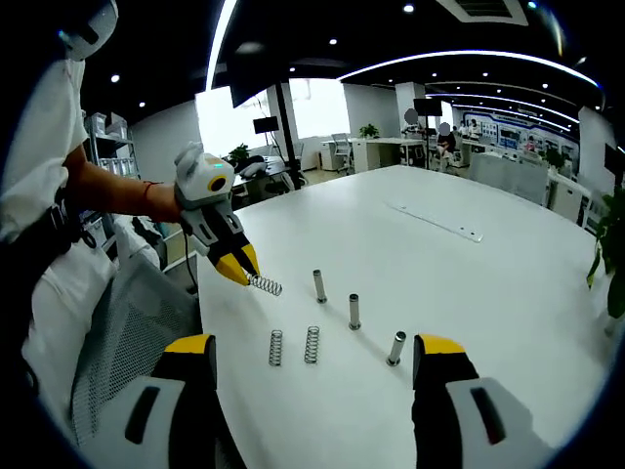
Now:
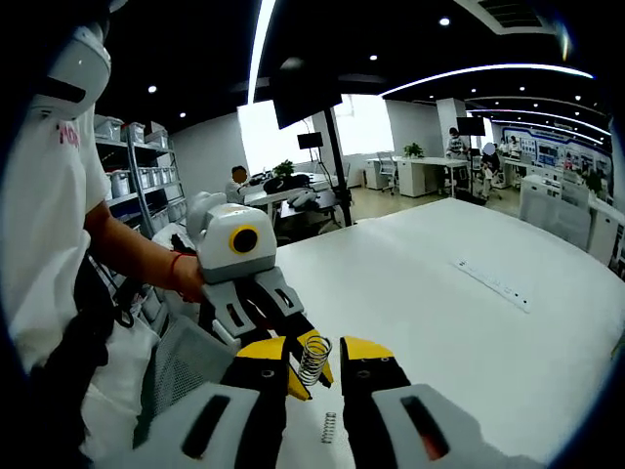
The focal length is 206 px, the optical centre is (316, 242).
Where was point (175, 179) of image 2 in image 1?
[134, 170]
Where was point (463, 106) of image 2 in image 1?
[423, 90]
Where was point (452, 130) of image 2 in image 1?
[409, 110]
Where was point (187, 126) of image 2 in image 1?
[145, 116]
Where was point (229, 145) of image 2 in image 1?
[187, 132]
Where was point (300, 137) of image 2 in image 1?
[256, 121]
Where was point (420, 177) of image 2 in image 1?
[375, 157]
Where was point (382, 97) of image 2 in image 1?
[340, 81]
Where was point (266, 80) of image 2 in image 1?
[224, 66]
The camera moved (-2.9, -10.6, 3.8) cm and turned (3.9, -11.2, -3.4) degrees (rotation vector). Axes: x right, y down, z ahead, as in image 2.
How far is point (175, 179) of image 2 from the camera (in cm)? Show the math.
Same point in image 1: (134, 170)
Lens distortion: too large to triangulate
Depth by eye ≈ 256.5 cm
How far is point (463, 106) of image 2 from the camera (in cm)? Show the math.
Same point in image 1: (423, 90)
Lens distortion: too large to triangulate
Depth by eye ≈ 363.8 cm
